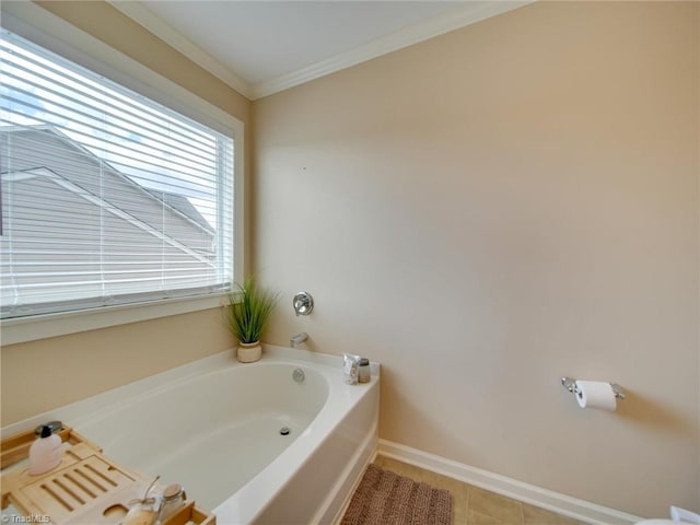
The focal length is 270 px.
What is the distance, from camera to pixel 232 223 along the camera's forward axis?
1950 mm

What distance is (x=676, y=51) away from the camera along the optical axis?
3.58ft

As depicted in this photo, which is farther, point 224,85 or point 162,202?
point 224,85

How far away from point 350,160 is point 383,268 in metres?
0.73

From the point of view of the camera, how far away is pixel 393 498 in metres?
1.33

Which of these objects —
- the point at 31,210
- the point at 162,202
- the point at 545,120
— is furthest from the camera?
the point at 162,202

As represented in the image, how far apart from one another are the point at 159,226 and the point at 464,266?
171 cm

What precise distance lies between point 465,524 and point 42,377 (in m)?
1.93

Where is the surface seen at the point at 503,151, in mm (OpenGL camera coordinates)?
(785, 567, -1362)

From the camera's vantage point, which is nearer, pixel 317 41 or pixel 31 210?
pixel 31 210

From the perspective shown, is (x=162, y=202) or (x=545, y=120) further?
(x=162, y=202)

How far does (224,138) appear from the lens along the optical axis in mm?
1897

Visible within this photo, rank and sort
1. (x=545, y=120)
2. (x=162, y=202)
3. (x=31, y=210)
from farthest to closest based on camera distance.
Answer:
(x=162, y=202), (x=545, y=120), (x=31, y=210)

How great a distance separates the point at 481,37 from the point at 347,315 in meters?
1.72

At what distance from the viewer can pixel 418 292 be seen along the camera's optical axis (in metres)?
1.56

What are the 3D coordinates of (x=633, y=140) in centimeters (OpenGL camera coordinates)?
(123, 53, -116)

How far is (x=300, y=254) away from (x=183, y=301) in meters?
0.77

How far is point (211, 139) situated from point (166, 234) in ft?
2.41

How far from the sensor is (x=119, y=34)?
131 centimetres

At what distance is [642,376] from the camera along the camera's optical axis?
1157 mm

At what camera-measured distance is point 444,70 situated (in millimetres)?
1483

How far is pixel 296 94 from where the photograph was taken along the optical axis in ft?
6.25

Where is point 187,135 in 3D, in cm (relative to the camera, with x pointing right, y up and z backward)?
(-101, 79, -165)
